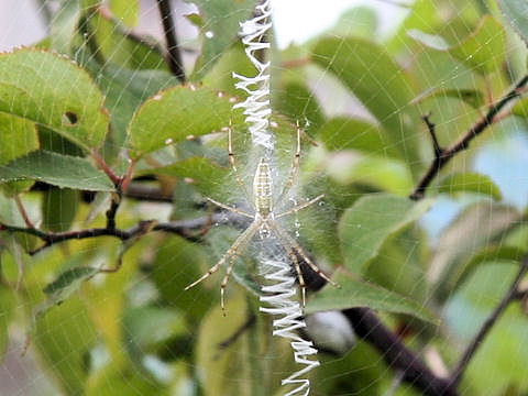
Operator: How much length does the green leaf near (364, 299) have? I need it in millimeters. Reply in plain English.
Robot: Probably 23 mm.
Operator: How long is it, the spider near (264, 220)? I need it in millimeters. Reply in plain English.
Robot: 49 mm, roughly.
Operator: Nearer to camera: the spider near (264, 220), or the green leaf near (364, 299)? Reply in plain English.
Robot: That would be the green leaf.
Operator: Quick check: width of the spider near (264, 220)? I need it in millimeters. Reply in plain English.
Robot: Around 29 mm across.
